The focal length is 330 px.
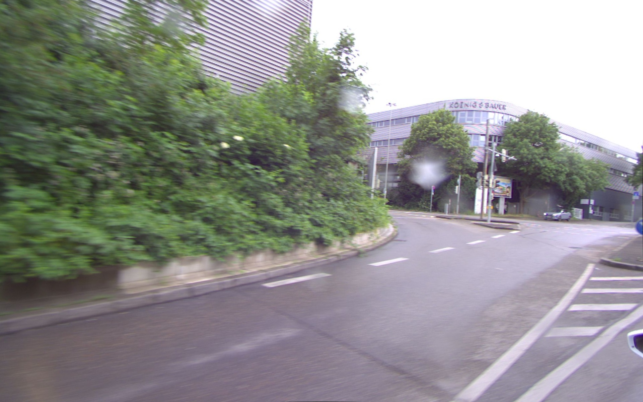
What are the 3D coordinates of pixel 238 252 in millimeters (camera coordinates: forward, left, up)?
(6147, 1586, -884)

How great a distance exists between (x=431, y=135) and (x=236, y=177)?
43.7m

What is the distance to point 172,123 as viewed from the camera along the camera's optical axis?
283 inches

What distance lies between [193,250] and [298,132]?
6423 millimetres

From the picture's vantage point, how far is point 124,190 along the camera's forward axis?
5.88 meters

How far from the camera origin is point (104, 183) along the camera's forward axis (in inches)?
227

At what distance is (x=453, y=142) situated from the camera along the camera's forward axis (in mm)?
45535

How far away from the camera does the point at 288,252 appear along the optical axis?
7346 mm

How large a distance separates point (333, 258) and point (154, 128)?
4928 mm

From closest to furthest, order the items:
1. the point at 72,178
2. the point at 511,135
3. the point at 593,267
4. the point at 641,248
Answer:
the point at 72,178
the point at 593,267
the point at 641,248
the point at 511,135

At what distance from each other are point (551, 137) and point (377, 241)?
47.6m

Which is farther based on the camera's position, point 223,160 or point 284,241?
point 223,160

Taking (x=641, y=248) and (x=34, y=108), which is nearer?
(x=34, y=108)

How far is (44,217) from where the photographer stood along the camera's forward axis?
4.09 meters

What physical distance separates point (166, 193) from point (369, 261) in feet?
15.2

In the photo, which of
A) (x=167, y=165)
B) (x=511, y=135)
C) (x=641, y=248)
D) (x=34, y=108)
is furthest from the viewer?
(x=511, y=135)

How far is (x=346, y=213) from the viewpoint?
33.3ft

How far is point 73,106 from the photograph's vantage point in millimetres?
6083

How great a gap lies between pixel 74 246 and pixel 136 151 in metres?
2.69

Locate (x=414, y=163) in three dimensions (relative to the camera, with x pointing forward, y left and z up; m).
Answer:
(49.97, -13.77, 5.84)

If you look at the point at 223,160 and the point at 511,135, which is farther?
the point at 511,135

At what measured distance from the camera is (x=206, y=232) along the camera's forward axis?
5.87 meters

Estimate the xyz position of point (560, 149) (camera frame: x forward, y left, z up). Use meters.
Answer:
(45.45, -32.57, 7.14)
